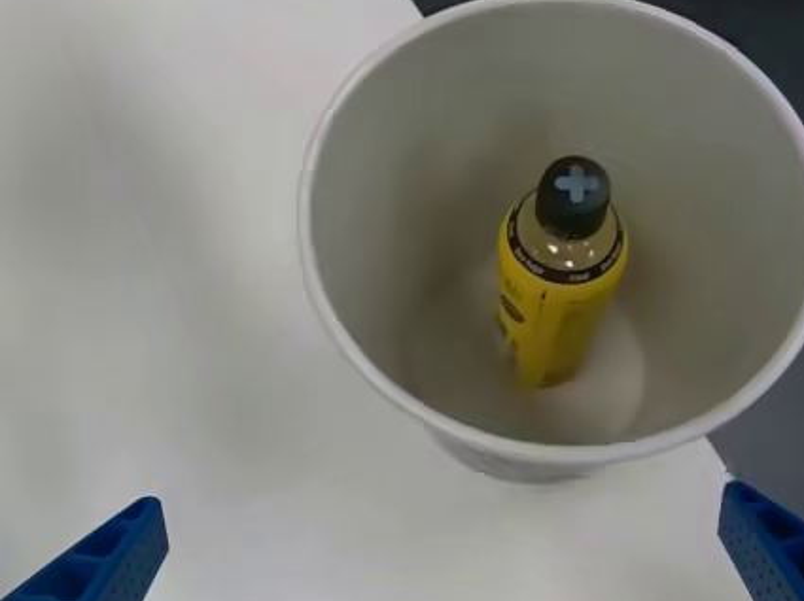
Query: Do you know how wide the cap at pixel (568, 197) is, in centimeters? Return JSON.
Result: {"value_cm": 3.1}
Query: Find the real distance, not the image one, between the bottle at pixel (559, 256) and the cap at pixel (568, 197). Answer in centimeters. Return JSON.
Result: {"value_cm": 3.4}
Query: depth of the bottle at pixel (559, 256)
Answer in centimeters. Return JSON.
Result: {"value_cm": 33.4}
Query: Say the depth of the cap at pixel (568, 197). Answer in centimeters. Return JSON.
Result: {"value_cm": 31.0}
